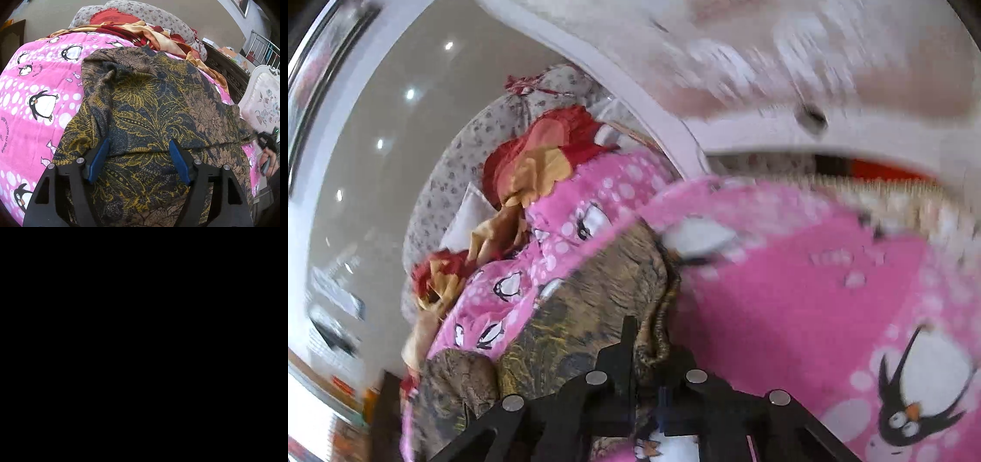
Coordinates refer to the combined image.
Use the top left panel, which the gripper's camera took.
Q1. Depth estimate for the surface at column 158, row 154, please.
(A) 0.12m
(B) 0.22m
A1. (A) 0.12m

Q2. Determine the distance from the surface at column 117, row 118 to the surface at column 192, row 60.
(A) 0.20m
(B) 0.40m
A2. (B) 0.40m

Q3. How far off is the surface at column 146, row 93 from the surface at column 148, row 57?
(A) 0.06m
(B) 0.04m
(C) 0.10m
(D) 0.02m
A3. (C) 0.10m

Q4. Need to know the nearer one: the surface at column 117, row 118 or the surface at column 146, row 93.
(A) the surface at column 117, row 118
(B) the surface at column 146, row 93
A4. (A) the surface at column 117, row 118

Q5. Please report the distance between the lens and the surface at column 148, row 57.
(A) 0.22m
(B) 0.36m
(C) 0.59m
(D) 0.13m
A5. (A) 0.22m

Q6. How far apart are the surface at column 85, row 83 and the surface at column 74, row 81 in real space, point to point?
(A) 0.04m
(B) 0.22m
(C) 0.12m
(D) 0.07m
A6. (A) 0.04m

Q7. the surface at column 192, row 60 further from lens than the surface at column 85, row 83
(A) Yes
(B) No
A7. (A) Yes

Q8. What's the z-distance of the surface at column 74, row 81 from the camera?
(A) 0.16m
(B) 0.10m
A8. (A) 0.16m

